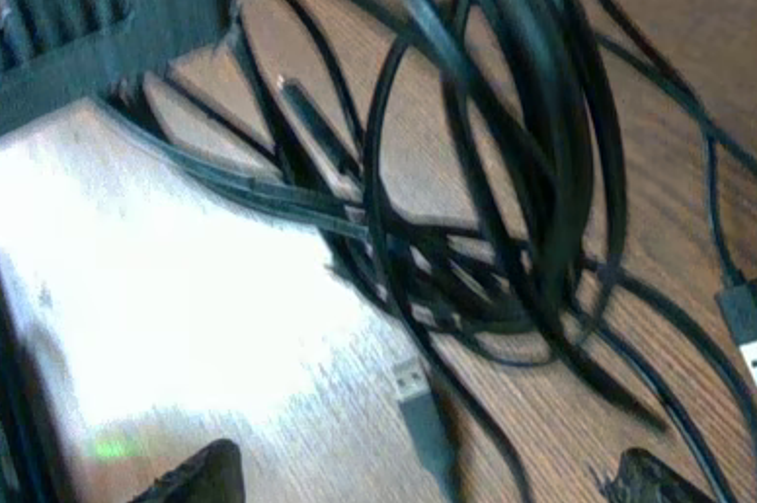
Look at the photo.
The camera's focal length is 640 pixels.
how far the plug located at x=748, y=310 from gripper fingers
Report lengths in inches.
4.9 inches
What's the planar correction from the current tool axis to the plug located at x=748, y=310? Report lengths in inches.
right: 3.5 inches, down: 0.8 inches
